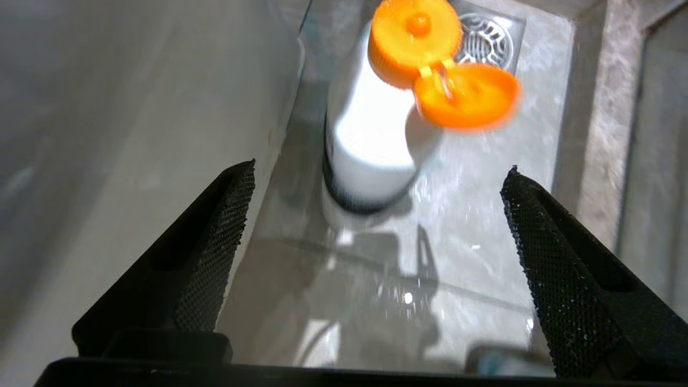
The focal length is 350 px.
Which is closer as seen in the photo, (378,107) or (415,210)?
(378,107)

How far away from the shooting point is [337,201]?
9.45 inches

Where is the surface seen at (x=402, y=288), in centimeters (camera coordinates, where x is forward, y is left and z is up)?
(35.5, -5.8, -9.9)

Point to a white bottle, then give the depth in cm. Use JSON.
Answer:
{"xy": [371, 144], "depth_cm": 14.6}

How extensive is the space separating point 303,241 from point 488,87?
0.916 ft

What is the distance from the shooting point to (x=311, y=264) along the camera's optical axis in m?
0.353

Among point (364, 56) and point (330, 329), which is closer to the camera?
point (364, 56)

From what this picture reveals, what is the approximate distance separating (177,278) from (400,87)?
0.096 m

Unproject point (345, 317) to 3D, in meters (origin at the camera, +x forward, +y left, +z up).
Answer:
(0.345, 0.000, -0.125)

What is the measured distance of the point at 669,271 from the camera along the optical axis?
0.363m

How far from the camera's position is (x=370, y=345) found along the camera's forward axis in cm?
34.2

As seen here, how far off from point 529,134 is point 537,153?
25mm

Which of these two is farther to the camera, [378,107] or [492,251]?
[492,251]

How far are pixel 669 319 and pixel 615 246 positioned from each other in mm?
322

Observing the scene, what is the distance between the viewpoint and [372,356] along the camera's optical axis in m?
0.340

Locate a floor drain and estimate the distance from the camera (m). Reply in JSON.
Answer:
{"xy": [488, 40], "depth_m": 0.420}

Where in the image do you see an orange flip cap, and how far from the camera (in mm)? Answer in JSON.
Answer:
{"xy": [430, 70], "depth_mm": 115}

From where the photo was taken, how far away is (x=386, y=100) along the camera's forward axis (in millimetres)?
132

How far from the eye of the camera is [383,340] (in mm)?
344

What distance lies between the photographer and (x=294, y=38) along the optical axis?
15.50 inches
